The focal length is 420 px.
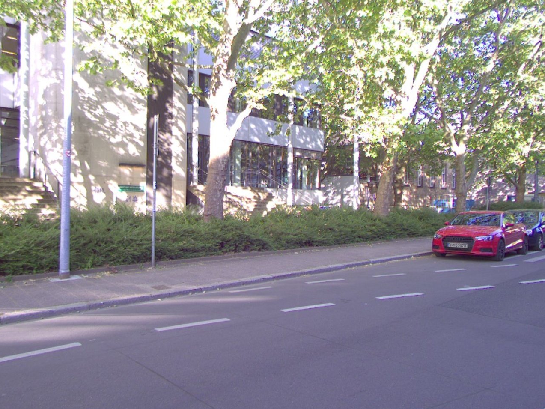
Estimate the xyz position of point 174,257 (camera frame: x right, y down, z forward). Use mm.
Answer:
(-2293, 1186, 9688)

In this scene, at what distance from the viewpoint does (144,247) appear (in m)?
9.07

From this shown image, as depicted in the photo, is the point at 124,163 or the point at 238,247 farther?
the point at 124,163

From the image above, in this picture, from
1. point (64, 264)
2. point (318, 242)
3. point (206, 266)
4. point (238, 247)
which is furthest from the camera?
point (318, 242)

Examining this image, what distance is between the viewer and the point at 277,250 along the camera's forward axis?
39.9 ft

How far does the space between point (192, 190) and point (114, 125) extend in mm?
5243

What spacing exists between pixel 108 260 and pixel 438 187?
182 ft

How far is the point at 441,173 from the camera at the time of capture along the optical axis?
5888 cm

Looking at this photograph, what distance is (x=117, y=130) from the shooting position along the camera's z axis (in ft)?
55.3

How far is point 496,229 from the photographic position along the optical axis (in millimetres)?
13043

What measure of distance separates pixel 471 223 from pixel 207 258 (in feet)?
27.4

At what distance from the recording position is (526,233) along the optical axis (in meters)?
14.9

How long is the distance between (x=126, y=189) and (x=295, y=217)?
25.4 feet

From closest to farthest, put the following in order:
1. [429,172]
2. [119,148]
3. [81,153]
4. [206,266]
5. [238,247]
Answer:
[206,266] → [238,247] → [81,153] → [119,148] → [429,172]

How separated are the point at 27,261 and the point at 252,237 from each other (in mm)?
5819

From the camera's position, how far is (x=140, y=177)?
1772 cm

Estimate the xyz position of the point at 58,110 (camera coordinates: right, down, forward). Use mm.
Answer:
(-8257, -3522, 15463)

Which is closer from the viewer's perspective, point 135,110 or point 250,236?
point 250,236

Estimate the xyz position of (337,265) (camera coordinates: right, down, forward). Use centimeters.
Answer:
(156, 144, 1085)

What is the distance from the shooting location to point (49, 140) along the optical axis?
15.4 metres

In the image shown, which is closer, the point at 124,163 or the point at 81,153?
the point at 81,153

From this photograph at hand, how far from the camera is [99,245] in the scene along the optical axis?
28.2 feet

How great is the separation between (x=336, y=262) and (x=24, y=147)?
12222mm
